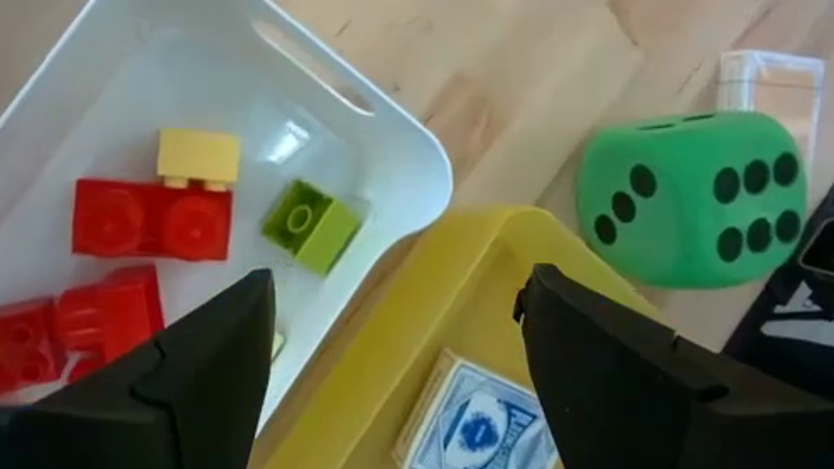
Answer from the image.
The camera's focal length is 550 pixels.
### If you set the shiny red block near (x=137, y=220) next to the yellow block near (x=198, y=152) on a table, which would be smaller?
The yellow block

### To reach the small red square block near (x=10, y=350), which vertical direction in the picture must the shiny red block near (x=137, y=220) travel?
Down

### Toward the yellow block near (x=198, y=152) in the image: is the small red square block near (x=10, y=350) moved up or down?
Up

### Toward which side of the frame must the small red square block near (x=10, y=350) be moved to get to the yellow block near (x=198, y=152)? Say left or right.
Right

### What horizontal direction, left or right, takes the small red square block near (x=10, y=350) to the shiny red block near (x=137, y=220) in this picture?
Right

